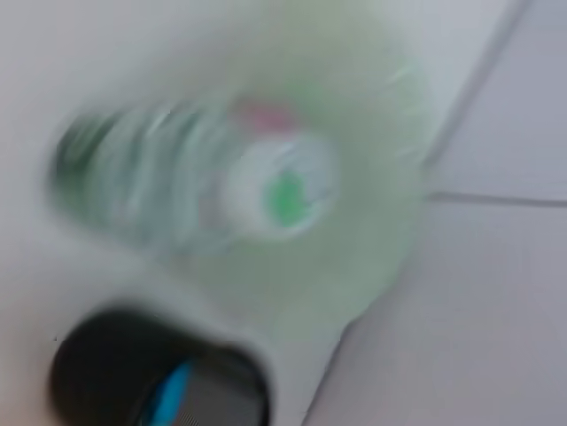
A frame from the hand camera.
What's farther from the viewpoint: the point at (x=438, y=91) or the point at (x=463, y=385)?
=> The point at (x=438, y=91)
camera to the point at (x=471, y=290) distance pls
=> Roughly 41.8 centimetres
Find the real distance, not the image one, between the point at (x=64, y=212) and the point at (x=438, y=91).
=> Roughly 38.7 centimetres
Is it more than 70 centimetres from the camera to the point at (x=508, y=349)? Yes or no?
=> No
